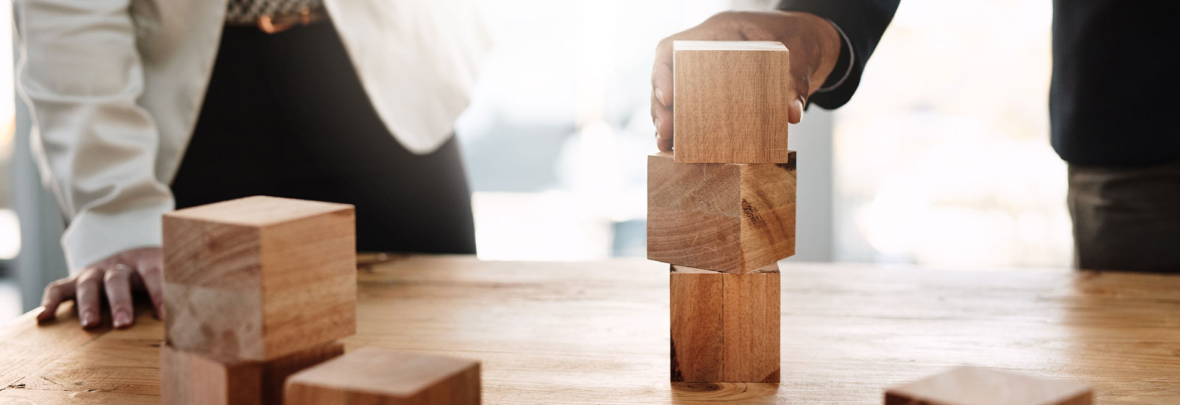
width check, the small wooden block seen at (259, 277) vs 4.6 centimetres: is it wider Yes.
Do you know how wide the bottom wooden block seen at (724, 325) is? About 6.8 centimetres.
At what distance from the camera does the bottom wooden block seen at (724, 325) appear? About 66.3 centimetres.
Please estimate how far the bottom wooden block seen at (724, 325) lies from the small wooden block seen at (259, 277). About 28.0 centimetres.
